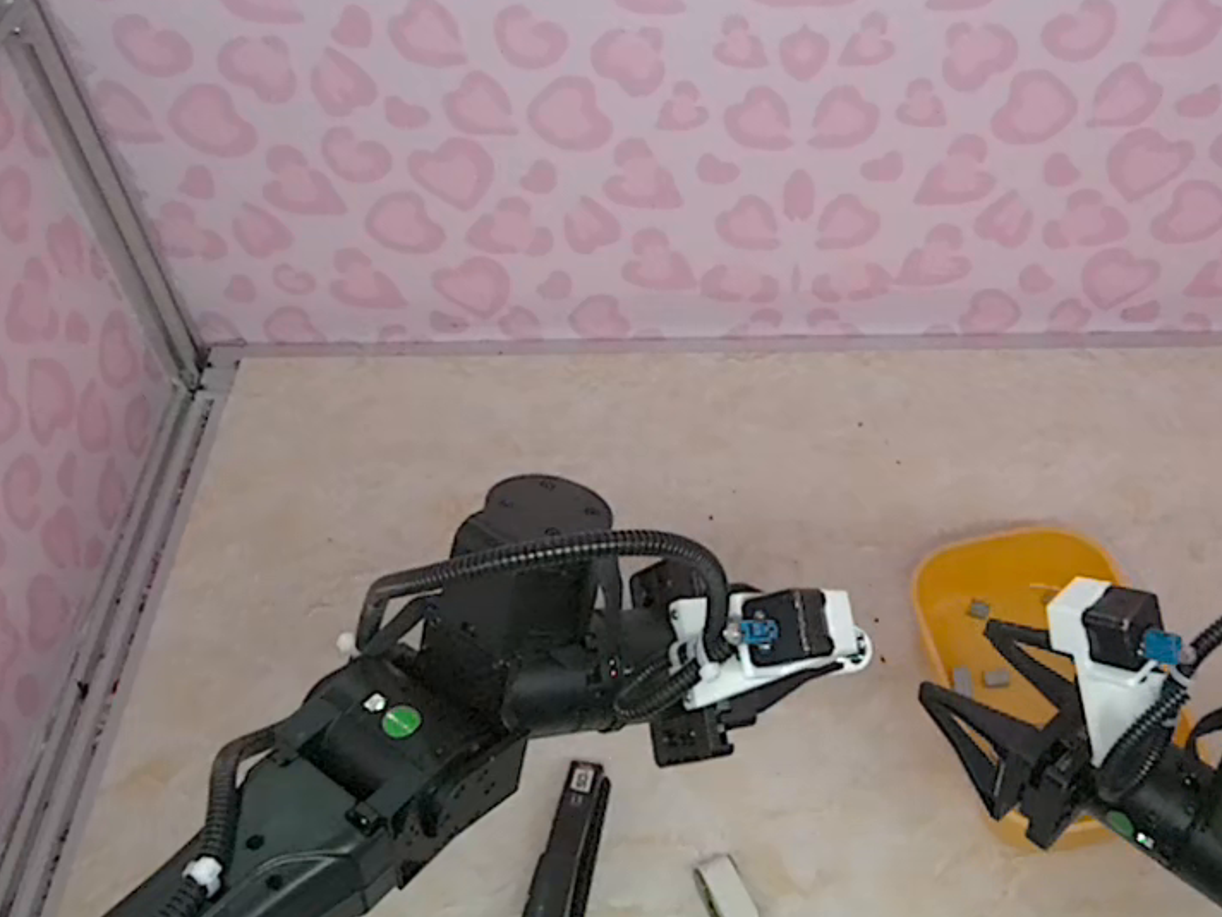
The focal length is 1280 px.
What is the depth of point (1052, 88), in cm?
106.9
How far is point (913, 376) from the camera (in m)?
1.214
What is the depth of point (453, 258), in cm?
119.1
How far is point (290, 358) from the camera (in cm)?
124.1
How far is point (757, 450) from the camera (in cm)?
116.8
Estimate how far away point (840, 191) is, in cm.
114.3
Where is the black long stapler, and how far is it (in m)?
(563, 869), 0.868 m
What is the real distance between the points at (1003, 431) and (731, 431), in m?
0.248
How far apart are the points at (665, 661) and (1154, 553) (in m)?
0.610
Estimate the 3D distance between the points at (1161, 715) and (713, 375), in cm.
67.6
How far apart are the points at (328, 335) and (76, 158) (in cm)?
27.8
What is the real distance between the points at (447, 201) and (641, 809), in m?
0.559
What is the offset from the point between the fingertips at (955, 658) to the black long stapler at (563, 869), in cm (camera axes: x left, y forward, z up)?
24.2, 13.2, -16.3
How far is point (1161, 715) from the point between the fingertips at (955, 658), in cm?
14.7
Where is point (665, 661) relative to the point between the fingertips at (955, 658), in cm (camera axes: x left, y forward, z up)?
16.0, -11.9, 1.7
